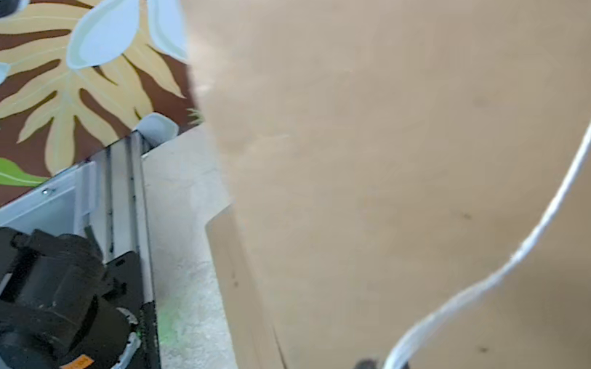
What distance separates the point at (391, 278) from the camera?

16.5 cm

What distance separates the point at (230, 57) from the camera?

12.9 cm

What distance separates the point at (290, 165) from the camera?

14.6 cm

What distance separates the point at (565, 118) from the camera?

11.2 cm

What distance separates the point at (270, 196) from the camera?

15.6 cm

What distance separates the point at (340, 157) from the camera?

13.9 cm

